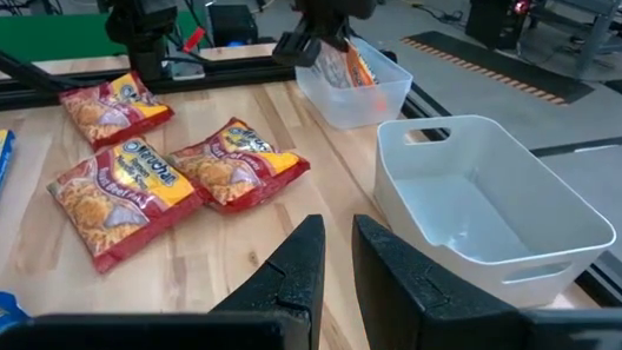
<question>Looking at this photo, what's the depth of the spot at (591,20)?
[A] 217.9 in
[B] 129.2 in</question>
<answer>[B] 129.2 in</answer>
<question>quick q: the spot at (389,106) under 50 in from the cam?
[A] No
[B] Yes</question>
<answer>[B] Yes</answer>
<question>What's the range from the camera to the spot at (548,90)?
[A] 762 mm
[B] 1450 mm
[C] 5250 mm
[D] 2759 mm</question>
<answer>[D] 2759 mm</answer>
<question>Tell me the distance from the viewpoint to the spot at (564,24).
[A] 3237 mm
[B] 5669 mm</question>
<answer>[A] 3237 mm</answer>
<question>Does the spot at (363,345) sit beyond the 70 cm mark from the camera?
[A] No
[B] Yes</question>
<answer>[A] No</answer>
